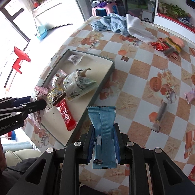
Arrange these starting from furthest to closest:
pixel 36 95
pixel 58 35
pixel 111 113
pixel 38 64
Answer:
1. pixel 58 35
2. pixel 38 64
3. pixel 36 95
4. pixel 111 113

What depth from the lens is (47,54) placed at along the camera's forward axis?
4.394 ft

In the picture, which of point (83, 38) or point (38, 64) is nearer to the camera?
point (83, 38)

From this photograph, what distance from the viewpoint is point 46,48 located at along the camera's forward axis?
56.03 inches

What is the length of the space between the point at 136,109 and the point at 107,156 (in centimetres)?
17.5

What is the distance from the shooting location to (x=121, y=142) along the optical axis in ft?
0.26

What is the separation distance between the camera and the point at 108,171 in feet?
0.66

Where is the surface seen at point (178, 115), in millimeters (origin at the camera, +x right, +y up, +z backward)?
(246, -50, -197)

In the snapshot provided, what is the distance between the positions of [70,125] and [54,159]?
0.20 m

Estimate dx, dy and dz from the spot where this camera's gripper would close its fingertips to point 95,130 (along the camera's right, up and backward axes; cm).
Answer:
(-1.3, 0.2, 1.7)

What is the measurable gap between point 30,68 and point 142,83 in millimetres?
1905

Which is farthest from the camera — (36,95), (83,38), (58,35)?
(58,35)

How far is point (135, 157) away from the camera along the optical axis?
57mm

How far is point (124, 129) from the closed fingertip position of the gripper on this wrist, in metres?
0.13

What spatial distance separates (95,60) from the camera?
0.31 metres

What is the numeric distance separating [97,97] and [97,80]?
5.5cm

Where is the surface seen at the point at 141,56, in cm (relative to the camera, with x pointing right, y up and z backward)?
(15.4, 14.8, -28.1)

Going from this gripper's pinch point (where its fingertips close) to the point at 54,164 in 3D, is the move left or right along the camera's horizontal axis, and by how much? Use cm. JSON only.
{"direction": "left", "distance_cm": 5.0}

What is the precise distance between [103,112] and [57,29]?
241.5 centimetres

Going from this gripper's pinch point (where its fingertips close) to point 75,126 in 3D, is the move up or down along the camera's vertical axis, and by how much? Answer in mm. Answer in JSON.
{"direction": "down", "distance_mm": 40}

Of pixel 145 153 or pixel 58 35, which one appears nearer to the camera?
pixel 145 153

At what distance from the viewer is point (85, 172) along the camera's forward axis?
0.702 feet

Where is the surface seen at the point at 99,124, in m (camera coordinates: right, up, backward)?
(0.002, -0.033, -0.112)

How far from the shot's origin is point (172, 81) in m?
0.23

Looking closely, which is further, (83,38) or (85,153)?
(83,38)

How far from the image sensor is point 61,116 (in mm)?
281

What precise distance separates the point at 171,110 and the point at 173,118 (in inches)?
1.11
